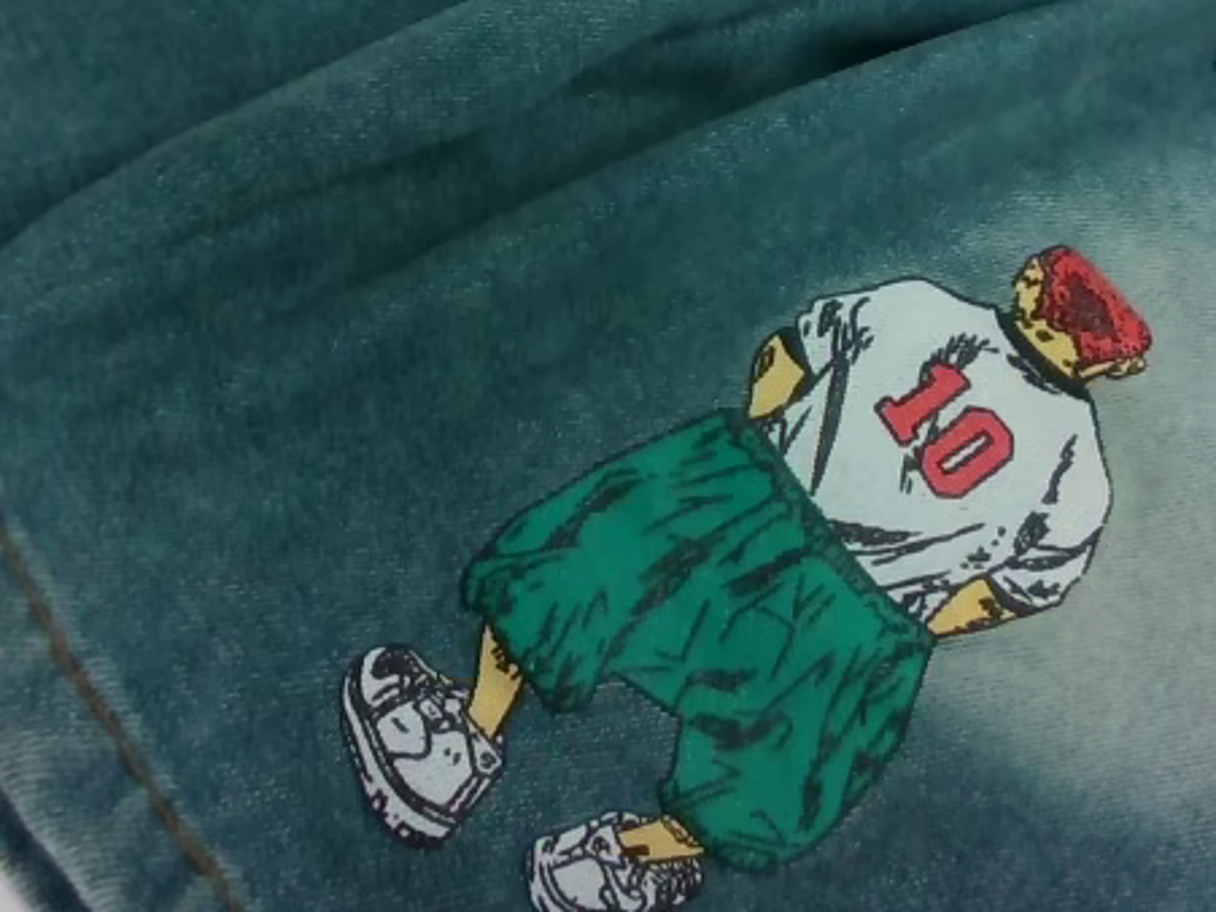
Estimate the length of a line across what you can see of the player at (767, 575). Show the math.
Physical size ≈ 5.3 cm
Edges: (652, 446), (904, 727)
Apparent size = √((904 - 652)² + (727 - 446)²) = 377 px
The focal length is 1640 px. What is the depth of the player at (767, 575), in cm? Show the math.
Depth = focal length × physical size / apparent size = 1640 × 5.3 / 377 = 23.1 cm
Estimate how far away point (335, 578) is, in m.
0.221
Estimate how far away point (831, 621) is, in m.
0.242
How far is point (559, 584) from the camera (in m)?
0.231
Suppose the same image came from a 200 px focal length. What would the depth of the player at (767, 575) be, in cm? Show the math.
Depth = focal length × physical size / apparent size = 200 × 5.3 / 377 = 2.8 cm
